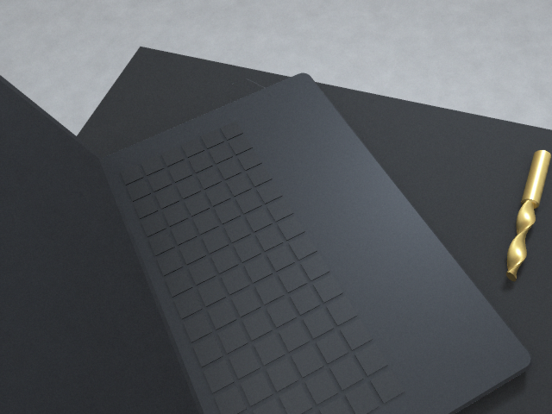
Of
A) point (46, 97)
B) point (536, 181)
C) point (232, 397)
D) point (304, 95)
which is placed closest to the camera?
point (232, 397)

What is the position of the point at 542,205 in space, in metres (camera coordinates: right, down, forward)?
(0.213, -0.001, 0.390)

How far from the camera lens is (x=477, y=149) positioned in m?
0.423

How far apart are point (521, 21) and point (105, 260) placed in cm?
165.3

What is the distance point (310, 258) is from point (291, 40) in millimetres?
1362

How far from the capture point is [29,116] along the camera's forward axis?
33.7cm

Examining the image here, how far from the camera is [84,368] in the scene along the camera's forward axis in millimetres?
224

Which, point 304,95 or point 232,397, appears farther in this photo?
point 304,95

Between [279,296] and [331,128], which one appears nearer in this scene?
[279,296]

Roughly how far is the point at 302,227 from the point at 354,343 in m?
0.097

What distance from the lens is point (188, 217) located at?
1.290ft

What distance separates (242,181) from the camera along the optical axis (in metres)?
0.406

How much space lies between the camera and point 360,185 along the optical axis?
396mm

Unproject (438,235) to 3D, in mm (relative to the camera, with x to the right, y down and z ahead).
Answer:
(128, 23, 383)

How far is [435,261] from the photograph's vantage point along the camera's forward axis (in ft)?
1.171

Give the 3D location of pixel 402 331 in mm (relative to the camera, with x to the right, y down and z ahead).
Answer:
(86, 85, 333)

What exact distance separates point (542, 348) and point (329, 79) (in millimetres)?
1257

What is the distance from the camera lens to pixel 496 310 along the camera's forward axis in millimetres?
337

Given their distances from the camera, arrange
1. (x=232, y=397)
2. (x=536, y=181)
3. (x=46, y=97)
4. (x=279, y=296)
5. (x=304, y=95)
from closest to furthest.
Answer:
1. (x=232, y=397)
2. (x=279, y=296)
3. (x=536, y=181)
4. (x=304, y=95)
5. (x=46, y=97)

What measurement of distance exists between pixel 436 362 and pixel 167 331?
0.599 ft

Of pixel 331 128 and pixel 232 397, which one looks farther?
pixel 331 128

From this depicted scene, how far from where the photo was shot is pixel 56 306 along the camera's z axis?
23.3 centimetres

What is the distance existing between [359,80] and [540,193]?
1160 mm
